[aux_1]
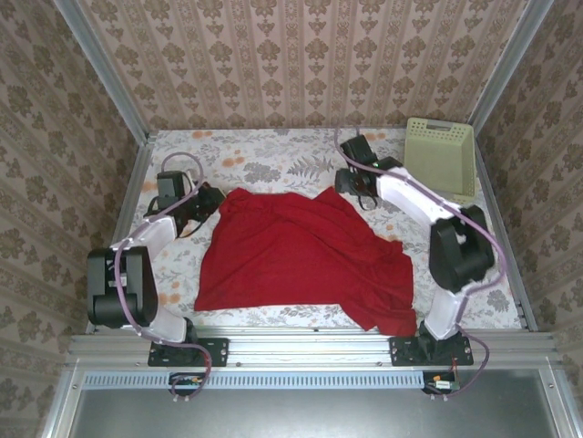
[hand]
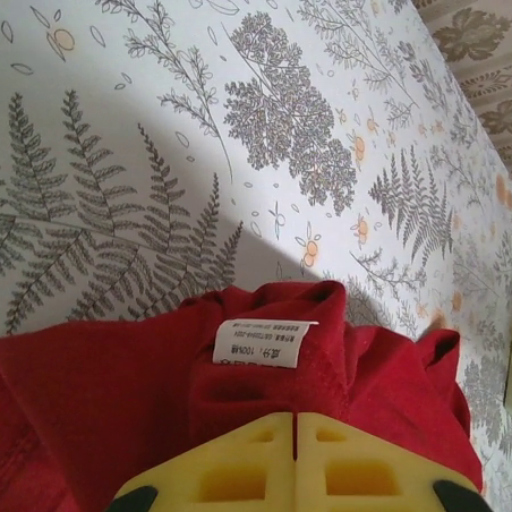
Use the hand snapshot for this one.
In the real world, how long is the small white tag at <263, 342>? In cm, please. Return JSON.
{"value_cm": 2.3}
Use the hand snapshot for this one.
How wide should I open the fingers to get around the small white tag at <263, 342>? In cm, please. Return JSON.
{"value_cm": 1.2}
